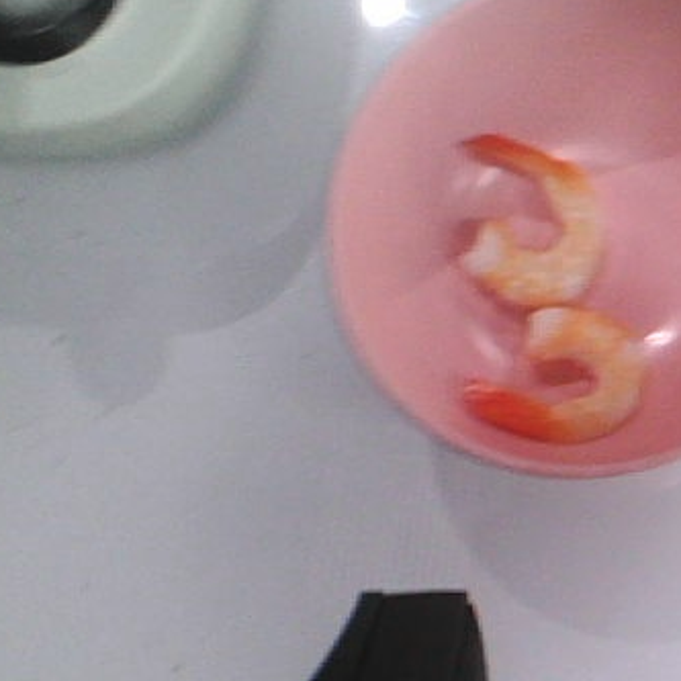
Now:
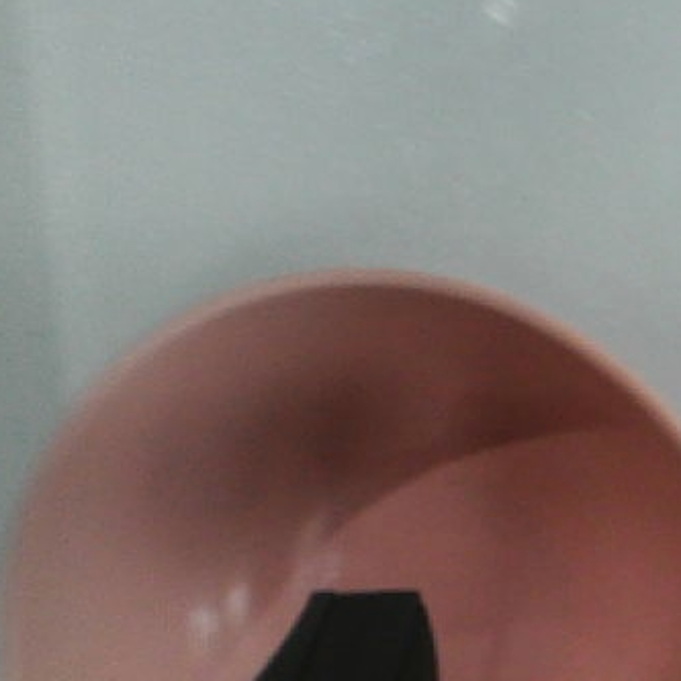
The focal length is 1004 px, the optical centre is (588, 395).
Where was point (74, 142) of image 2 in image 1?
out of view
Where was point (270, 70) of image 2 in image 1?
out of view
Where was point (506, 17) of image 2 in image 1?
out of view
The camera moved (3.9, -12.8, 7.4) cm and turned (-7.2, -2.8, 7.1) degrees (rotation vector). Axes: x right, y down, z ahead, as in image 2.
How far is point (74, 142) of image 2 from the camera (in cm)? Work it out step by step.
In image 1: out of view, so can't triangulate
Depth by eye ≈ 24.9 cm
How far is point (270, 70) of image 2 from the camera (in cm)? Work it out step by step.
In image 1: out of view, so can't triangulate
Depth by eye ≈ 24.5 cm
